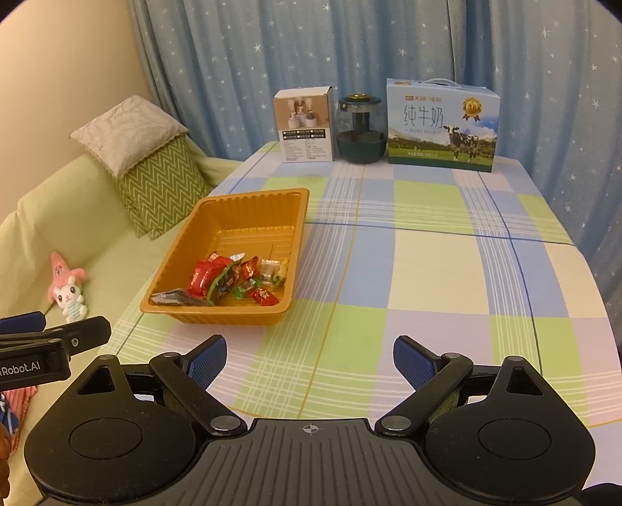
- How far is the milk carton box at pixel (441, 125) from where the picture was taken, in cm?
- 56.2 centimetres
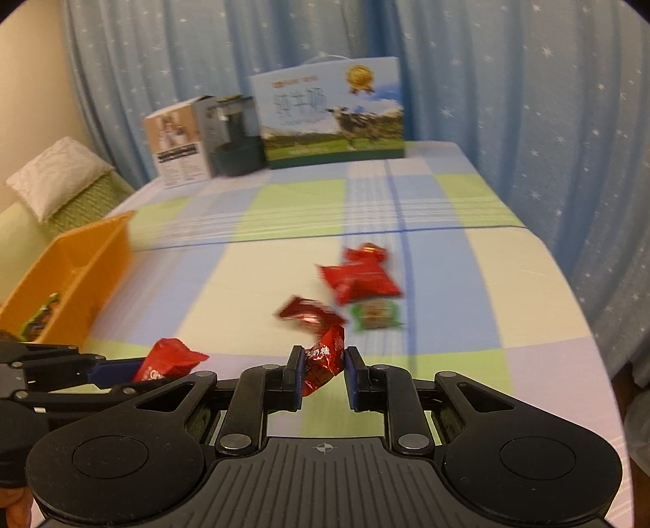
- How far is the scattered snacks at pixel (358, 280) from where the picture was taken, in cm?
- 25.8 centimetres
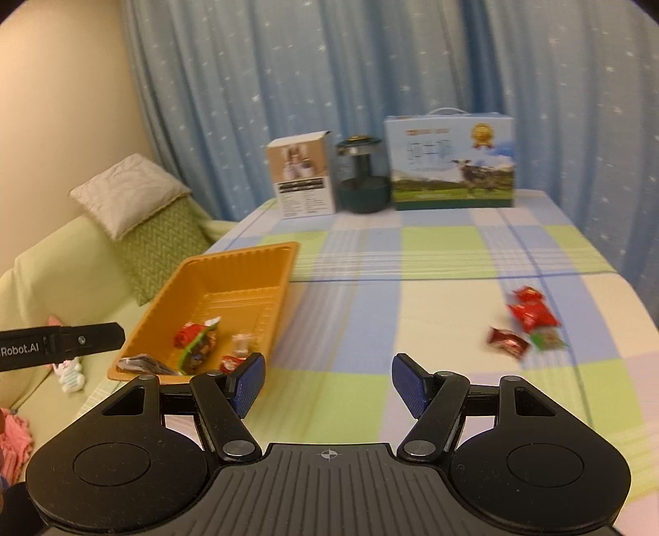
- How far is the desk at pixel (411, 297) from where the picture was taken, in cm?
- 41.2 centimetres
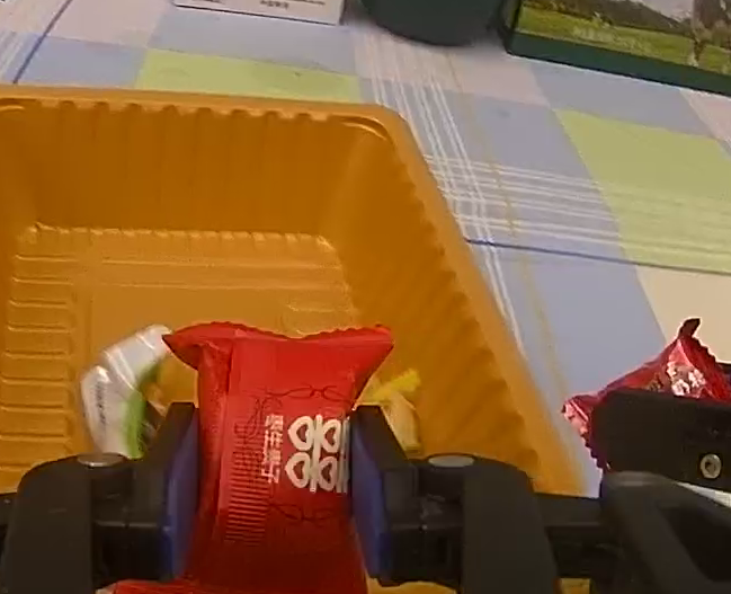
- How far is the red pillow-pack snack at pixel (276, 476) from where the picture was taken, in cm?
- 14.0 centimetres
